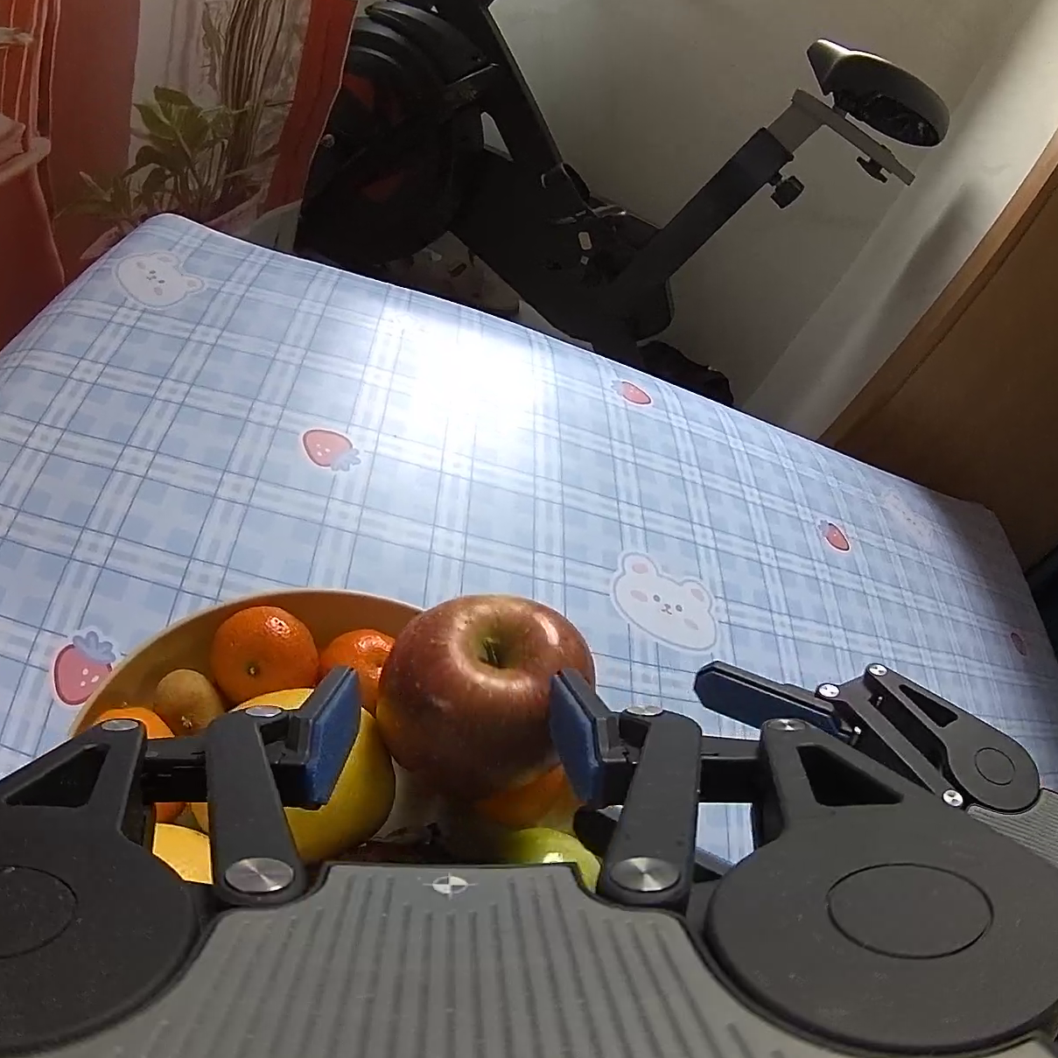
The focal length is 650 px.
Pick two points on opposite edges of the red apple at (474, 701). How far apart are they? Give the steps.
Physical span: about 5.6 cm
Opposite edges: (435, 791), (521, 598)
Apparent span = sqrt((521 - 435)^2 + (791 - 598)^2) = 211 px
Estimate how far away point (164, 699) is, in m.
0.196
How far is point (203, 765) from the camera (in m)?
0.089
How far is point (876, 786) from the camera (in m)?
0.069
